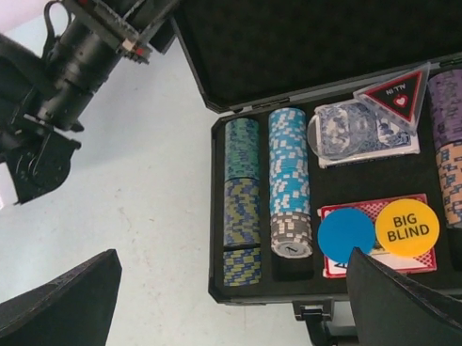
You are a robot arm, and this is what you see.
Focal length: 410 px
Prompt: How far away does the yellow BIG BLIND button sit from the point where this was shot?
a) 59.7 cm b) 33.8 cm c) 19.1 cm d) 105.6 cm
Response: b)

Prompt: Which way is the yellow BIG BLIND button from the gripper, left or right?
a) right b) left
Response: a)

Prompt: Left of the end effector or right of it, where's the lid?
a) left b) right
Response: b)

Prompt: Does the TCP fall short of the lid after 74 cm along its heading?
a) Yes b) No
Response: b)

